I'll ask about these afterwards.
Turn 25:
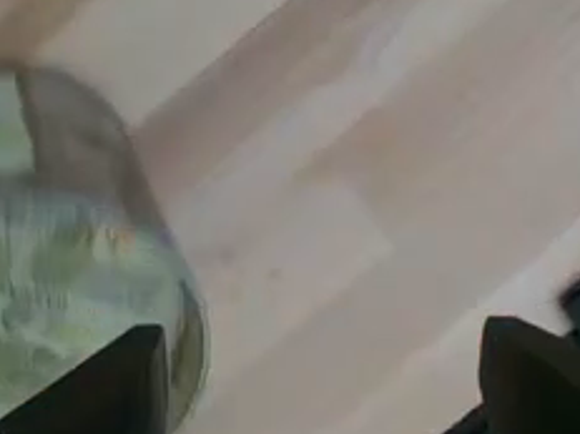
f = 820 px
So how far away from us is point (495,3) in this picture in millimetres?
Approximately 263 millimeters.

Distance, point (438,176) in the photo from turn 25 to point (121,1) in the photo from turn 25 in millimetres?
Approximately 125 millimeters.

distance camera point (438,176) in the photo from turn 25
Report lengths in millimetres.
Approximately 284 millimeters.

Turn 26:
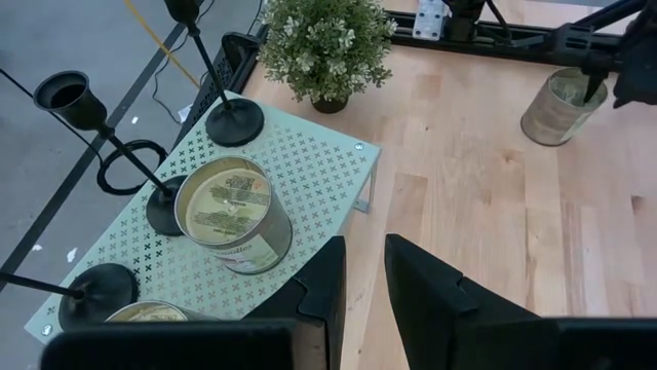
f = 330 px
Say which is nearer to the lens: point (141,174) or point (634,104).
Point (634,104).

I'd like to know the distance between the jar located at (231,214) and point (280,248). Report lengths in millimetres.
Approximately 59 millimeters.

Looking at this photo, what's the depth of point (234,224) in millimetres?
Approximately 254 millimeters.

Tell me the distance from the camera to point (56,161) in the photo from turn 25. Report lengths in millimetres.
Approximately 166 millimeters.

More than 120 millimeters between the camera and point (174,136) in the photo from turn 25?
Yes.

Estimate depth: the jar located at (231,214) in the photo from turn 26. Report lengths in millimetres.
Approximately 260 millimeters.

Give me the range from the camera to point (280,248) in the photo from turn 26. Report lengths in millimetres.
Approximately 296 millimeters.

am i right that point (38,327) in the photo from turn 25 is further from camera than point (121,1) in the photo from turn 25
No.

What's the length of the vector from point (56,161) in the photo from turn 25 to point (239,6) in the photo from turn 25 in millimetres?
Approximately 89 millimeters.

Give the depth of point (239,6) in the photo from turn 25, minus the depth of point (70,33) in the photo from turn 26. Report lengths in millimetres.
-1779 millimeters.

